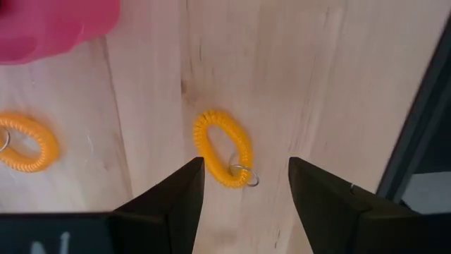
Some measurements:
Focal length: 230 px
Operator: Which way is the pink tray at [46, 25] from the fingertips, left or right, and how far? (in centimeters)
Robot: Left: 7.7 centimeters.
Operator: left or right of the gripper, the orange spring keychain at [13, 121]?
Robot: Left.
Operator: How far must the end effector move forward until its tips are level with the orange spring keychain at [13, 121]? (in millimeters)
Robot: ~60 millimeters.
